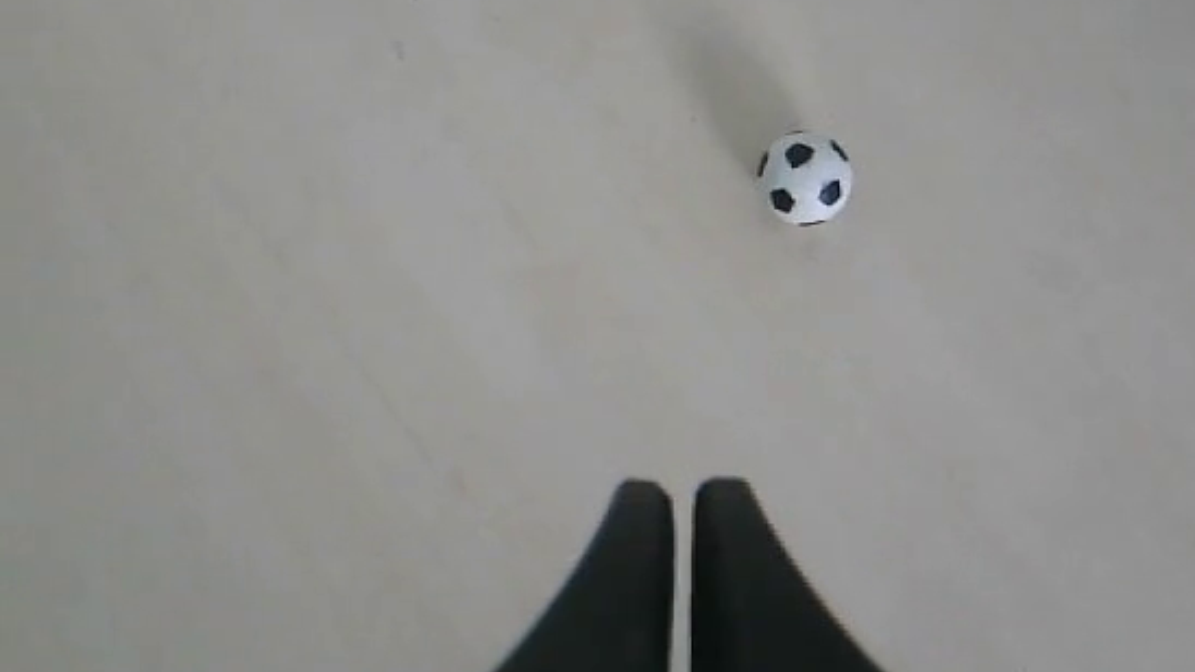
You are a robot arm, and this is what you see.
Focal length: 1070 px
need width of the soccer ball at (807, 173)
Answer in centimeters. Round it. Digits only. 3
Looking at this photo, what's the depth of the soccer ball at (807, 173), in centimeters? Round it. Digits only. 39
